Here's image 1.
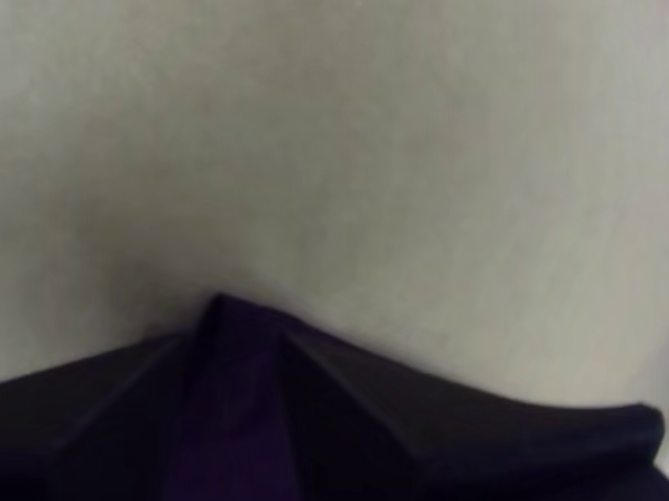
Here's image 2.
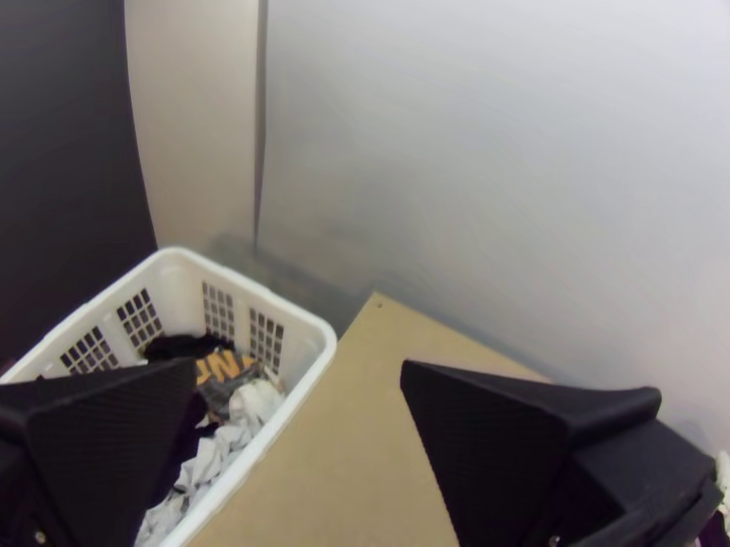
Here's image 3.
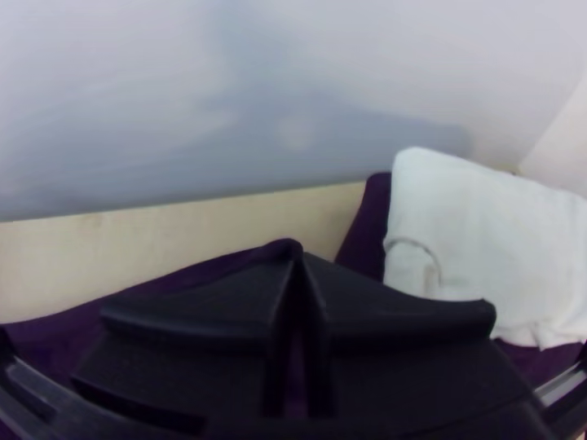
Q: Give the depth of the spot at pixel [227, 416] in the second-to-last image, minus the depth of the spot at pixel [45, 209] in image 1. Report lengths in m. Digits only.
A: 0.476
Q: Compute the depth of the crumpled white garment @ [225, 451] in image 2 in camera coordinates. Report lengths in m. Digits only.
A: 0.470
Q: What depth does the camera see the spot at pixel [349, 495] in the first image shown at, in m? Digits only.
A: 0.068
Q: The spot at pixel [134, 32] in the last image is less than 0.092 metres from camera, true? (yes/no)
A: No
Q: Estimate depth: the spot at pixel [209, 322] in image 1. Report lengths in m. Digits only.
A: 0.129
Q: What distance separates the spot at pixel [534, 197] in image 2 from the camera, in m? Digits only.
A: 0.545
